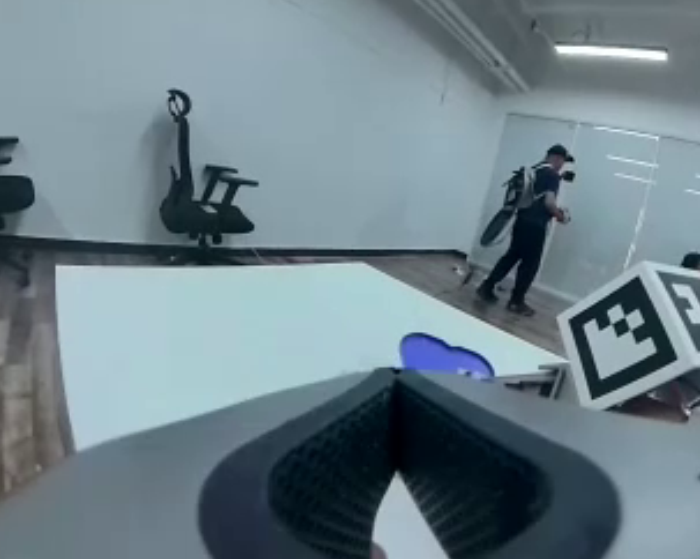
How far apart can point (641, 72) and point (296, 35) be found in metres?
4.228

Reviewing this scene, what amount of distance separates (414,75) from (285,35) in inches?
63.57

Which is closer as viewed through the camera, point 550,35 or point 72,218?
point 72,218

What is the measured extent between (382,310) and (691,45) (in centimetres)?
524.8

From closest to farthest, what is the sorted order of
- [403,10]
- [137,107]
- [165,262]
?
1. [137,107]
2. [165,262]
3. [403,10]

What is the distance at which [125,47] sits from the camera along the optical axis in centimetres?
166.9

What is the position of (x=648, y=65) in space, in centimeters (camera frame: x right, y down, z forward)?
(375.5, -253.6, 289.5)

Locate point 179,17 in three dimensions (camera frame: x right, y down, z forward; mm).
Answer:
(-1173, -1628, 1761)

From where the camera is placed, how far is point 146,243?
229.0cm

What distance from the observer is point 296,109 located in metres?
2.594

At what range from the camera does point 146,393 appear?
10.76 inches

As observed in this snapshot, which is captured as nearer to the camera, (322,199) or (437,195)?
(322,199)

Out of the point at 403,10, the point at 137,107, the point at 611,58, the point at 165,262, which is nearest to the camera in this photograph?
the point at 137,107

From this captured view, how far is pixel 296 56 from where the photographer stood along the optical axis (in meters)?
2.386

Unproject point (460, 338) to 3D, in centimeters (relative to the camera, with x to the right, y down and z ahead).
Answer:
(16.9, 9.5, 52.8)

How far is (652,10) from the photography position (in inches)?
80.43

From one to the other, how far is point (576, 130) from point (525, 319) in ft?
9.004

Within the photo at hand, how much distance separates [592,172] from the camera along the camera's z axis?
3.611 m

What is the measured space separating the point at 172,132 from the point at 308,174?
1.186 m

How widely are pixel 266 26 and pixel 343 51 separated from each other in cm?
76.0

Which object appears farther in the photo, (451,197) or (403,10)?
(451,197)

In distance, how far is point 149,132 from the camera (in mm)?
2001

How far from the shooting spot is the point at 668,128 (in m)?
2.874
